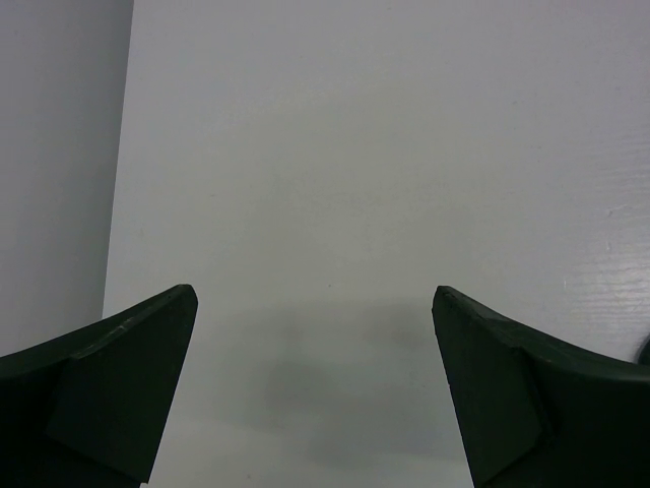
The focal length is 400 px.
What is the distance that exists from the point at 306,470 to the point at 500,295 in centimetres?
15.7

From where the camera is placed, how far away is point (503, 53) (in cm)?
23.0

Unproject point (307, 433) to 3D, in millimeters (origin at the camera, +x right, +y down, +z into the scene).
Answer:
(-13, 115, 247)

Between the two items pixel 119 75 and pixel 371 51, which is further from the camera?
pixel 119 75

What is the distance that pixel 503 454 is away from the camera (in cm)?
9.1

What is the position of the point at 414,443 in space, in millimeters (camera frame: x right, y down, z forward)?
(48, 107, 216)

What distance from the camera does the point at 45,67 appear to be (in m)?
0.422

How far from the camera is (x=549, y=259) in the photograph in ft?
0.659

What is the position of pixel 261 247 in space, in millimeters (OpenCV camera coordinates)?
(-48, -1, 288)

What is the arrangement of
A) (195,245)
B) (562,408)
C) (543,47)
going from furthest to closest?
(195,245)
(543,47)
(562,408)

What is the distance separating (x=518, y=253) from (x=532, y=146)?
5.9 centimetres

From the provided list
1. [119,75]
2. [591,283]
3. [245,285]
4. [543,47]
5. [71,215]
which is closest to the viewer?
[591,283]

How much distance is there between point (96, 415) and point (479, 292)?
0.184 metres

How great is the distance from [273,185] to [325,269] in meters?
0.078

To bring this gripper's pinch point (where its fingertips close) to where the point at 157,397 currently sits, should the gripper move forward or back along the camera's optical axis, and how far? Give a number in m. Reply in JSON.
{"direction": "back", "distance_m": 0.030}

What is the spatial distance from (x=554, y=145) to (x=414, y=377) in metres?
0.146

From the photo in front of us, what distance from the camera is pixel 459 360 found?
0.121m

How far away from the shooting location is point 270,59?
316 mm

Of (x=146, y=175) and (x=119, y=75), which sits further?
(x=119, y=75)

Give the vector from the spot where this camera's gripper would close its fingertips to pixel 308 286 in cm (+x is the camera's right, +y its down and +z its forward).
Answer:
(-0.7, 0.8, 11.5)

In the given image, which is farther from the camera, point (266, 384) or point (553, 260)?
point (266, 384)

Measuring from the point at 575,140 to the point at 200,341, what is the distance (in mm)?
275

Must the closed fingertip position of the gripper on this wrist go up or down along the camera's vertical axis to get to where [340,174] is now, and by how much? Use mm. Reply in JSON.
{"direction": "up", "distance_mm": 67}

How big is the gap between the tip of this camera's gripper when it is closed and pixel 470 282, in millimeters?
108

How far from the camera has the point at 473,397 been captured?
10.9cm

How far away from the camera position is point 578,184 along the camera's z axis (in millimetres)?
200

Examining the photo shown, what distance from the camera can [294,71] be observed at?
0.991 ft
